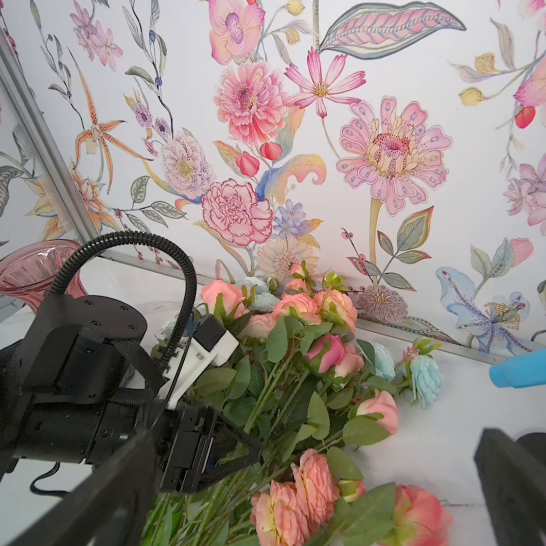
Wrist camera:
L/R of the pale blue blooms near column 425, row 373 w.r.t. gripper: right
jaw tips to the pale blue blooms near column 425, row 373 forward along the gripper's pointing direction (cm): 27.4
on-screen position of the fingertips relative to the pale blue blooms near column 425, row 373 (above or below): below
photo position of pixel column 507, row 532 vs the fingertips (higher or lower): lower
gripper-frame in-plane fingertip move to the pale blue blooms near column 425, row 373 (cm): 14.7 right and 22.3 down
